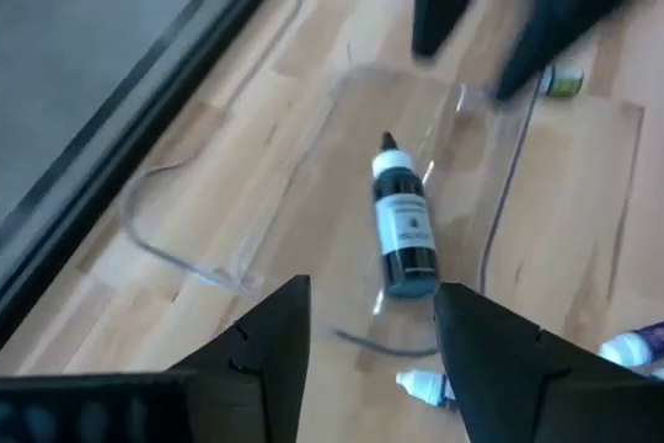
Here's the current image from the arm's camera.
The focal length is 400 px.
Where does the small bottle @ column 649, row 343 sit laterally compared with the fingertips, in cm? Leave out the unit. Positive means left.
-16.0

I need to point straight at the white cap @ column 392, row 159. How much left/right, how much up/down, in cm? Leave out the unit. Use signs: + is left and down.
(-2.4, -0.6)

How far should I advance the hand so its fingertips are level with the small bottle @ column 649, row 343, in cm? Leave out the unit.
8.5

Guess how far the white cap @ column 392, row 159 is from the lens. Give it in cm. Leave out the unit.
26.6

